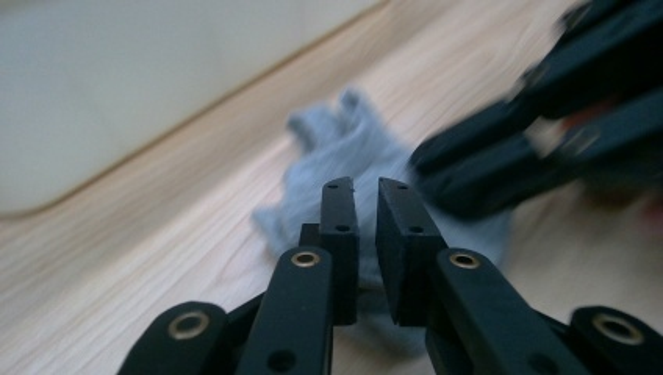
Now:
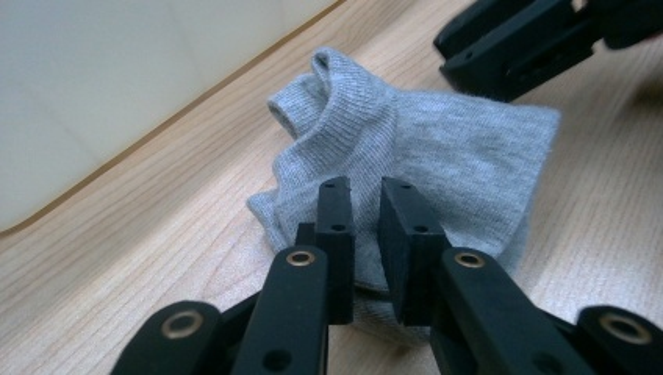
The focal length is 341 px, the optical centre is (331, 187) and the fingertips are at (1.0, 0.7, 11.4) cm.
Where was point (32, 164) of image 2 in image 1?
[69, 147]
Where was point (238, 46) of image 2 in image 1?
[263, 52]
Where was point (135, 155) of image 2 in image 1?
[159, 147]
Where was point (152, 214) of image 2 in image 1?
[172, 205]
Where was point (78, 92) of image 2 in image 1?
[118, 85]
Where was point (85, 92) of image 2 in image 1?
[123, 85]
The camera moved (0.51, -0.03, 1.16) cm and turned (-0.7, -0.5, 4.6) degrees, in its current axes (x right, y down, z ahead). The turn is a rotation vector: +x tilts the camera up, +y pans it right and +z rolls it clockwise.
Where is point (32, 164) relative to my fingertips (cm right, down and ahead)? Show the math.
In image 1: (69, 147)
Lens distortion: small
With the camera's turn undone = (69, 147) rotated by (0.7, 0.5, -4.6) degrees = (71, 164)
Shift in x = 71 - 32 = 39 px
Pixels from centre = 71 - 331 = -260 px
Depth = (focal length * move right - pixels from centre * move ahead) / shift = (341 * 0.51 - (-260) * 1.16) / 39 = (173.91 - (-301.6)) / 39 = 475.51 / 39 = 12.2 cm
Right of the camera ≈ -10.9 cm
Down from the camera ≈ -0.8 cm
From the fingertips = (right, down, depth) - fingertips = (-10.9, -0.8, 12.2) - (1.0, 0.7, 11.4) = (-11.9, -1.5, 0.8) cm
Between the fingers? no
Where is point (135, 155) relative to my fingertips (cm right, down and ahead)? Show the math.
In image 1: (159, 147)
Lens distortion: small
With the camera's turn undone = (159, 147) rotated by (0.7, 0.5, -4.6) degrees = (160, 157)
Shift in x = 160 - 135 = 25 px
Pixels from centre = 160 - 331 = -171 px
Depth = (focal length * move right - pixels from centre * move ahead) / shift = (341 * 0.51 - (-171) * 1.16) / 25 = (173.91 - (-198.36)) / 25 = 372.27 / 25 = 14.9 cm
Right of the camera = (x - centre x) * depth / focal length = (135 - 331) * 14.9 / 341 = -8.6 cm
Down from the camera = (y - centre y) * depth / focal length = (155 - 187) * 14.9 / 341 = -1.4 cm
From the fingertips = (right, down, depth) - fingertips = (-8.6, -1.4, 14.9) - (1.0, 0.7, 11.4) = (-9.6, -2.1, 3.5) cm
Between the fingers? no
